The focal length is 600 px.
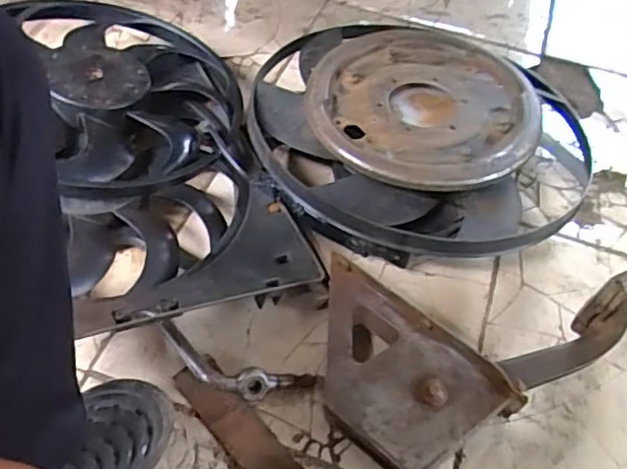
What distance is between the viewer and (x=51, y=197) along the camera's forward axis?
0.393m

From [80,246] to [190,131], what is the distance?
213 mm

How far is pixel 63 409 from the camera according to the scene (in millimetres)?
493

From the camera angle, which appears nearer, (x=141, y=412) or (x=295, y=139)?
(x=141, y=412)

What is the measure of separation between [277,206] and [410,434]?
312mm

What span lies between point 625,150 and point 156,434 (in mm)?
730

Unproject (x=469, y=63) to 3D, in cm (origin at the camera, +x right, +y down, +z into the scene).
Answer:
(20.6, -22.6, 79.7)

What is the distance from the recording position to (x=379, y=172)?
68.3cm

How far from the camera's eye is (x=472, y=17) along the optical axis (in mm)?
1016

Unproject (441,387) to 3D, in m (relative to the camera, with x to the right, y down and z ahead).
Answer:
(0.122, 0.146, 0.576)

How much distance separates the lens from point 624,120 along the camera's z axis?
0.918 meters

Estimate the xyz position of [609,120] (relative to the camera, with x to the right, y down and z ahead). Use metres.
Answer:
(0.435, -0.167, 0.888)

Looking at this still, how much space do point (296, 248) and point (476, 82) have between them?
12.63 inches

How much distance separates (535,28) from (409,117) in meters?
0.542

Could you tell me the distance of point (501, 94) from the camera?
756mm

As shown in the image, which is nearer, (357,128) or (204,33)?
(357,128)

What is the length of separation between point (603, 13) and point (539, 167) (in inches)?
16.68

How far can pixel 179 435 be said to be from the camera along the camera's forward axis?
0.618 m

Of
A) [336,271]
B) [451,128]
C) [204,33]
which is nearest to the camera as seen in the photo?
[336,271]

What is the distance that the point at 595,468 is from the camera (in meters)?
0.611

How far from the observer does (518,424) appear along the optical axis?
64.1 centimetres

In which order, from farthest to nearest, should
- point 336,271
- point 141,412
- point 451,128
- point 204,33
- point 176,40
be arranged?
1. point 204,33
2. point 176,40
3. point 451,128
4. point 336,271
5. point 141,412
